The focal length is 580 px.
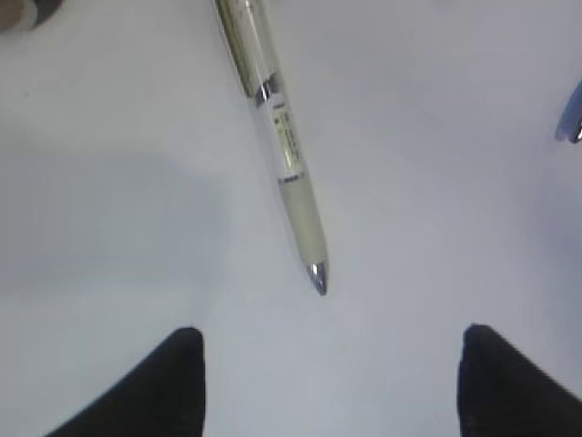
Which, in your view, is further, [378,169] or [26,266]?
[26,266]

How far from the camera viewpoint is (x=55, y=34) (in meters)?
0.238

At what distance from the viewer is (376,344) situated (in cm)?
26.4

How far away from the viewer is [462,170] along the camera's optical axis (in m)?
0.239

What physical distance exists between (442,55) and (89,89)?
0.144m

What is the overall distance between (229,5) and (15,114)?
0.102 meters

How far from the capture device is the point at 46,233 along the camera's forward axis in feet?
0.860

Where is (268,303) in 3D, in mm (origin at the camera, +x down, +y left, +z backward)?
(39, 10, -263)

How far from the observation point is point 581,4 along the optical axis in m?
0.218

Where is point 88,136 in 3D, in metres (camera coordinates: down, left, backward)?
(-0.034, 0.085, -0.248)

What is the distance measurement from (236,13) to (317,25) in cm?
3.2

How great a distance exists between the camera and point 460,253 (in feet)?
0.816

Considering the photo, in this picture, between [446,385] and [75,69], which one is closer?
[75,69]

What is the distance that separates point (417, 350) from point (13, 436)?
202mm

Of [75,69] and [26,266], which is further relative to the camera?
[26,266]

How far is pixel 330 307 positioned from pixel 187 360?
0.523 feet

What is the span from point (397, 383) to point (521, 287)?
0.237ft

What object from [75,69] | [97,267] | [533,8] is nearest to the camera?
[533,8]

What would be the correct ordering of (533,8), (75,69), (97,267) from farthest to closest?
1. (97,267)
2. (75,69)
3. (533,8)

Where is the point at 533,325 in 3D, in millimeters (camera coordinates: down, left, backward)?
(48, -109, -255)

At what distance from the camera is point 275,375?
273 millimetres

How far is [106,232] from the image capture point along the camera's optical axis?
0.260 m

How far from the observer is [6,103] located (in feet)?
0.812
